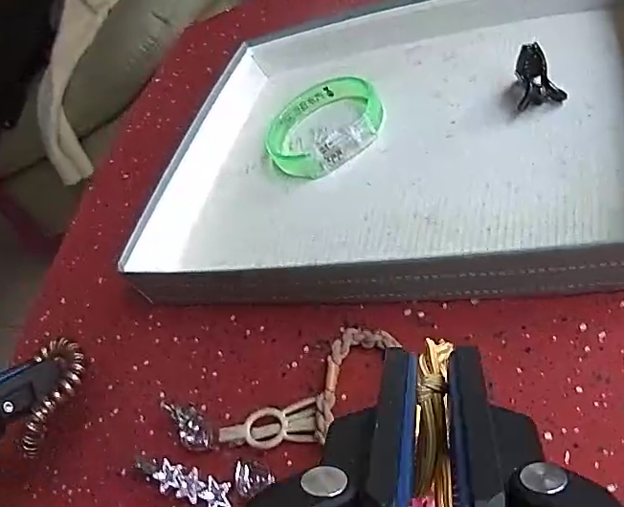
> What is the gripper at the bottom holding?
A gold-coloured, banded accessory
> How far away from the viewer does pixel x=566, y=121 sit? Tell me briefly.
26.8 centimetres from the camera.
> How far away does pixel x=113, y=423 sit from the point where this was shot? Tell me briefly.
It's about 31.0 centimetres away.
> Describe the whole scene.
A shallow grey box with a white inside sits on a speckled red tabletop, holding a green bracelet and a small black claw clip. In front of it lie a braided bracelet and some sparkly pieces, including one with stars. Black gripper jaws at the bottom hold a gold-coloured item, and another gripper at the left has a coppery coil.
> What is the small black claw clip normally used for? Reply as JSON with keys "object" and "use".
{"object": "claw clip", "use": "holding hair in place"}
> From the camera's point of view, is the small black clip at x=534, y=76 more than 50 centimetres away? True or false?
false
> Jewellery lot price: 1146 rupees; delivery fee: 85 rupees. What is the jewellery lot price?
1146 rupees
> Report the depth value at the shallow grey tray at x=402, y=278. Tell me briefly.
It's roughly 23.8 centimetres from the lens.
